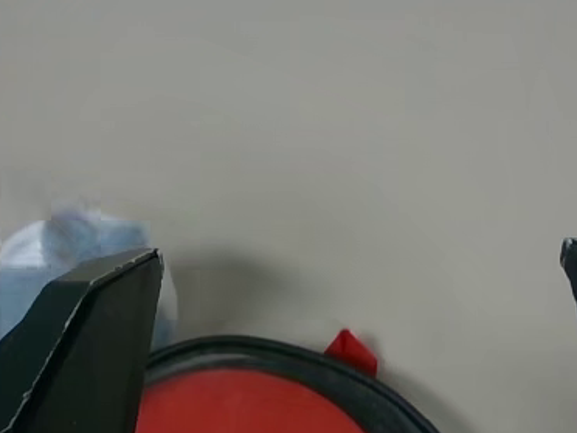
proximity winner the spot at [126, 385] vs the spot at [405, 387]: the spot at [126, 385]
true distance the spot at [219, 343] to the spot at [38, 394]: 18.1 cm
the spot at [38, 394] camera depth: 6.3 cm
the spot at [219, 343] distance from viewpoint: 24.1 cm
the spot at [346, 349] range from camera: 24.1 cm
